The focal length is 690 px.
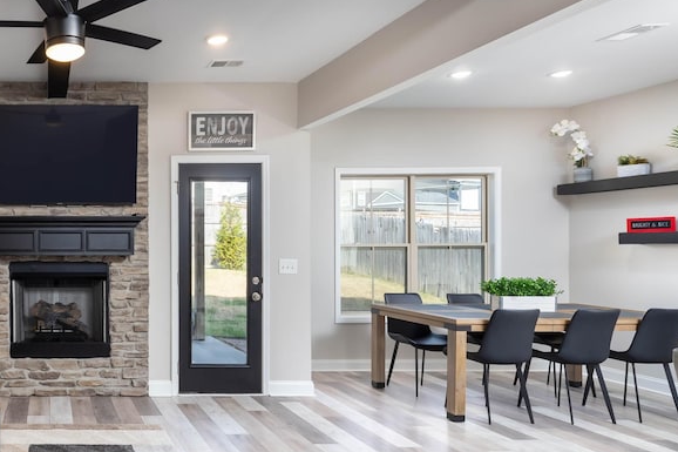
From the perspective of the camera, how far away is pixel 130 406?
547 centimetres

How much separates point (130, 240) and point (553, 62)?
12.1 ft

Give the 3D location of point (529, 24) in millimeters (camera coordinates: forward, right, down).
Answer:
(3021, 828, -877)

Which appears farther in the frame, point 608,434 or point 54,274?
point 54,274

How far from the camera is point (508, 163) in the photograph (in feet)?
23.7

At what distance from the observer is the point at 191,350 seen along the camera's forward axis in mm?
5940

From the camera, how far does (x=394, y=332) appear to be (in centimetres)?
647

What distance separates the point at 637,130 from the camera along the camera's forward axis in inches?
253

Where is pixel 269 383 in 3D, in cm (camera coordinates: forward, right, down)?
(594, -60, 135)

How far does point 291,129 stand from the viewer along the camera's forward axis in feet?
19.9

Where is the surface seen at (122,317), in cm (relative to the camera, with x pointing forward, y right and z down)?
(586, -184, 78)

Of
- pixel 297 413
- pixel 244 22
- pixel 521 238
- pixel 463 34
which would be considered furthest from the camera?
pixel 521 238

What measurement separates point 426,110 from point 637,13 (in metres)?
3.21

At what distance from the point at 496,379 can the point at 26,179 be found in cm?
466

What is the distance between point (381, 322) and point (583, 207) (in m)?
2.45

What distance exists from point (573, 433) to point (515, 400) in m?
1.03

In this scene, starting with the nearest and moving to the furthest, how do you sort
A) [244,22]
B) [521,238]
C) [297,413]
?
[244,22], [297,413], [521,238]

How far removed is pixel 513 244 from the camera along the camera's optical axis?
7240mm

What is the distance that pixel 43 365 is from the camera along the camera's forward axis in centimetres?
577

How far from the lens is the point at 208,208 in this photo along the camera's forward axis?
6010 mm

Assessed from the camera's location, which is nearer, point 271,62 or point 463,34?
point 463,34

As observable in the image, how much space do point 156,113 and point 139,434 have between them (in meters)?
2.72
